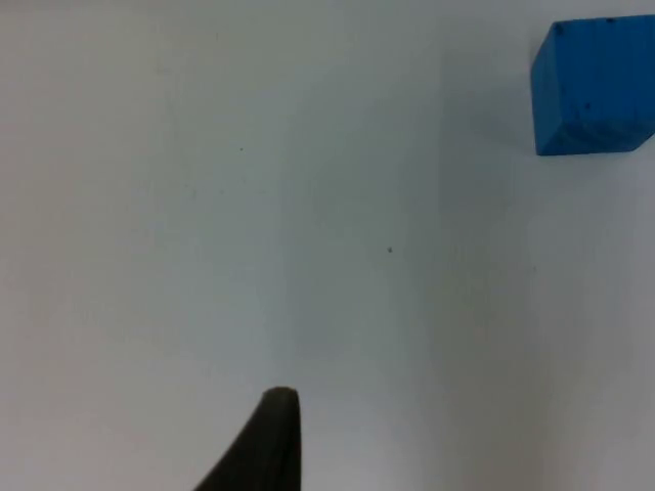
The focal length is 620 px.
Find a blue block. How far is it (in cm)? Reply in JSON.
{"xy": [595, 63], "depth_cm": 28.3}
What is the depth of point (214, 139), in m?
0.352
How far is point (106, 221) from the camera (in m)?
0.351
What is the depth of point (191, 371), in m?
0.331
